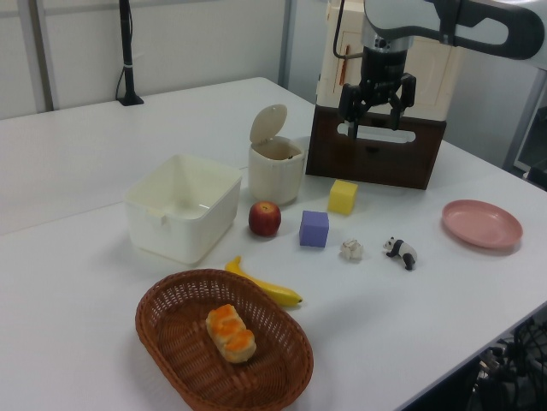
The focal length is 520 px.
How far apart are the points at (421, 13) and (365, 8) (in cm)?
9.1
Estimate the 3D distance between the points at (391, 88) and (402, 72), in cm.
3.8
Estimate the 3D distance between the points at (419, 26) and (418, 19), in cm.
0.9
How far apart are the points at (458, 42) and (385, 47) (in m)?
0.206
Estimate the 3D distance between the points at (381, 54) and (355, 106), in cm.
10.4
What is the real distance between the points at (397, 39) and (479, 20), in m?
0.225
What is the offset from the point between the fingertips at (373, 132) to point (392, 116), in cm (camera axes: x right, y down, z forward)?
3.8, -3.1, 0.2
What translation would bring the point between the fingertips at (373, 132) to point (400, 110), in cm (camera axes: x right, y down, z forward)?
4.7, -3.9, -1.9
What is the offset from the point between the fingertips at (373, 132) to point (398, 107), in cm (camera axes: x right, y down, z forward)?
4.3, -4.3, -2.4
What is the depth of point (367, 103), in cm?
92.6
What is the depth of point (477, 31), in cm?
63.6
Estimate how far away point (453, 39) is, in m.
0.664
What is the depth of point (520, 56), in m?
0.624
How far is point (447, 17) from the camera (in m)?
0.655
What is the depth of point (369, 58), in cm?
88.4
